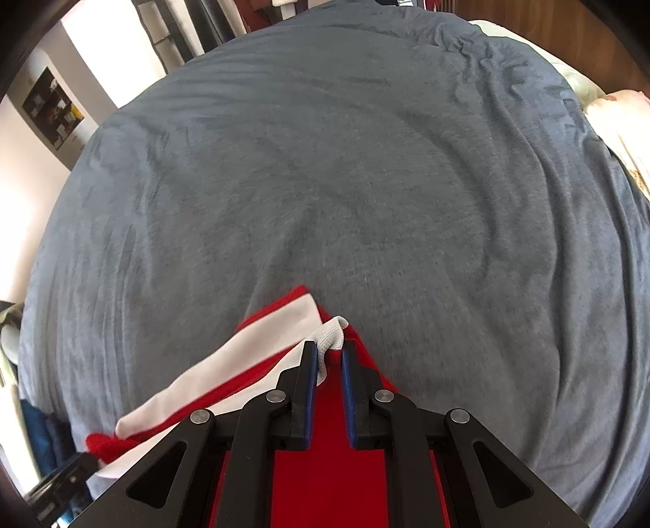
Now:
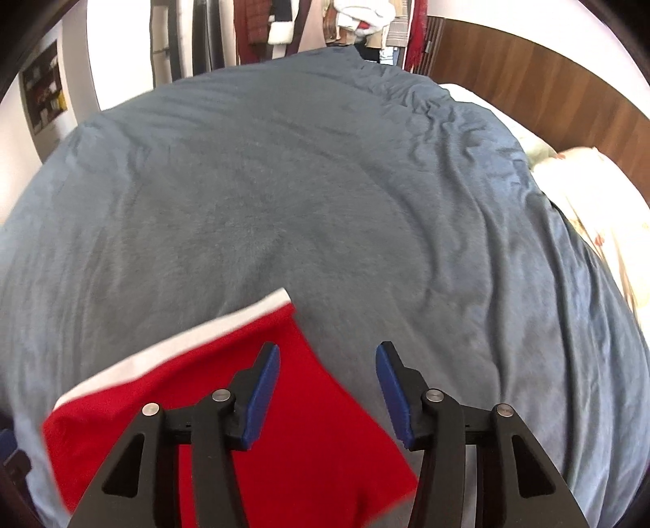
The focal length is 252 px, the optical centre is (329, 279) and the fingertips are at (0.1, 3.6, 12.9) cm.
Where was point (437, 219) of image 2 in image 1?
[491, 169]
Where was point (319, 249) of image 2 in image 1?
[358, 215]
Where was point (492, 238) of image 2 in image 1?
[553, 192]
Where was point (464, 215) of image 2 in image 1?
[520, 163]
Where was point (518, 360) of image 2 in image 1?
[582, 343]
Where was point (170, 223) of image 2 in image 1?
[194, 209]
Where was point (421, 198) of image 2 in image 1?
[469, 145]
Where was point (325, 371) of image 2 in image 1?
[371, 361]
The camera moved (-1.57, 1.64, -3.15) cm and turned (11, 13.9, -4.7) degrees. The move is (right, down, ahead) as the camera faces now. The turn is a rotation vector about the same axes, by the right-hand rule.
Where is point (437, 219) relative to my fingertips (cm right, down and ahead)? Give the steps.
In image 1: (491, 169)
Lens distortion: too large to triangulate
Depth ~ 26.9 cm
Right of the camera ~ 12.7 cm
Down from the camera ~ -7.0 cm
From the fingertips = (right, down, depth) - fingertips = (12.7, -7.0, 26.9) - (0.1, 3.6, 12.9) = (12.6, -10.6, 14.0) cm
If I closed now, would that point be between the fingertips? no
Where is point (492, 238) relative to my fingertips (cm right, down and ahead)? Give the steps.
In image 1: (553, 192)
Lens distortion: too large to triangulate
Depth ~ 25.5 cm
Right of the camera ~ 19.7 cm
Down from the camera ~ -5.0 cm
From the fingertips = (right, down, depth) - fingertips = (19.7, -5.0, 25.5) - (0.1, 3.6, 12.9) = (19.6, -8.6, 12.6) cm
If I closed now, would that point be between the fingertips? no
